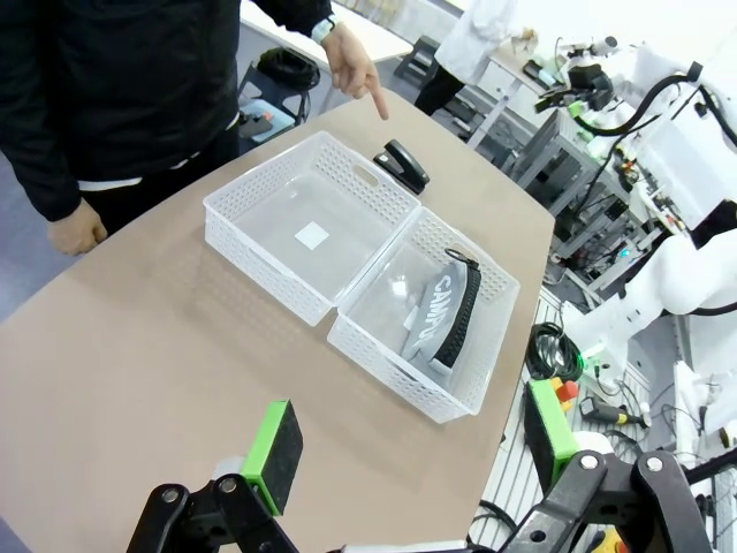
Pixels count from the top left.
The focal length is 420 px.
Prompt: Tell me the distance between the camera and point x=126, y=461. Tell me briefly.
Response: Maybe 13.6 inches.

Prompt: What distance separates point x=328, y=229 from point x=409, y=134? Tell me briefly.
Response: Around 17.4 inches.

Prompt: depth from camera for point x=252, y=146
Tell me briefly.
Response: Close to 57.4 inches.

